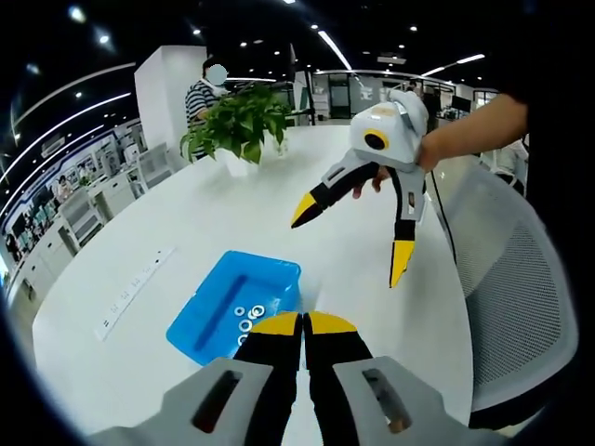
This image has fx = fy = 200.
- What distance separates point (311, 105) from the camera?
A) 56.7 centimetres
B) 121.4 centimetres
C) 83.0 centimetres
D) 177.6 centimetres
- D)
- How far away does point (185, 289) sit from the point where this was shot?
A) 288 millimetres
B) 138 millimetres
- A)
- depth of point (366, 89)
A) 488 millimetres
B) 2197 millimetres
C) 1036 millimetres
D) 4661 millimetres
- D)
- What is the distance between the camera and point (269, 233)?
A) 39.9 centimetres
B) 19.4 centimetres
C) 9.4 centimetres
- A)
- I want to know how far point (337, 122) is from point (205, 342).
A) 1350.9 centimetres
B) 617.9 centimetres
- B)
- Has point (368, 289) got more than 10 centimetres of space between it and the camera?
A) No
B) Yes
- B)
